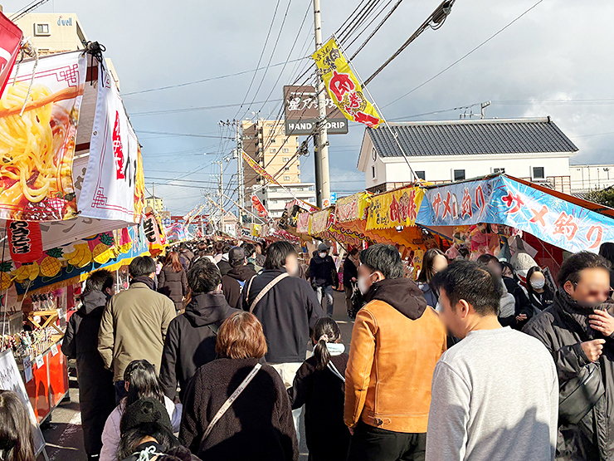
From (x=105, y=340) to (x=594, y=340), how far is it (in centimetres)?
402

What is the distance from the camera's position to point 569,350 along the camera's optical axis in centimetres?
240

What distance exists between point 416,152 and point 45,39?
33192 millimetres

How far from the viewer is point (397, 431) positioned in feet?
9.33

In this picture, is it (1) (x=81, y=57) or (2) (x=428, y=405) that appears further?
(1) (x=81, y=57)

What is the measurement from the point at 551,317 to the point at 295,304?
2268mm

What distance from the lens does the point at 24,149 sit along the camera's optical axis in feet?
10.7

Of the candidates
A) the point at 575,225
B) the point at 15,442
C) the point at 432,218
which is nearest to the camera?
the point at 15,442

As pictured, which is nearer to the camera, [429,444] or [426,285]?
[429,444]

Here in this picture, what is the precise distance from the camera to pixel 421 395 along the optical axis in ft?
9.48

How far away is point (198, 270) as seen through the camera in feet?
13.5

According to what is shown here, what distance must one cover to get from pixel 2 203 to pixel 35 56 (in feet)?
3.53

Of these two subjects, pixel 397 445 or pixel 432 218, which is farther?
pixel 432 218

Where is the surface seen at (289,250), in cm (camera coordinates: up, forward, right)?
(-19, 473, -17)

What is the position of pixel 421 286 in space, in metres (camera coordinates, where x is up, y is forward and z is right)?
(-0.60, 5.32, 1.22)

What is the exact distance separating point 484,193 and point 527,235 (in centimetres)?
166

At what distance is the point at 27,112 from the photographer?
3.35 m

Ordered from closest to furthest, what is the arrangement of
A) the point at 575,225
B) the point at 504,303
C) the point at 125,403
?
the point at 125,403 → the point at 504,303 → the point at 575,225

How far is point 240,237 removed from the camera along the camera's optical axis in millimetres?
45406

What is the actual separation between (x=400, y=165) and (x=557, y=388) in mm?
29266

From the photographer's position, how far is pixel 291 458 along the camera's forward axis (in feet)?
9.82

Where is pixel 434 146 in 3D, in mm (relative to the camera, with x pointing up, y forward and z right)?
(5228, 30938, 7946)

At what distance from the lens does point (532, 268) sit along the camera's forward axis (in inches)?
214
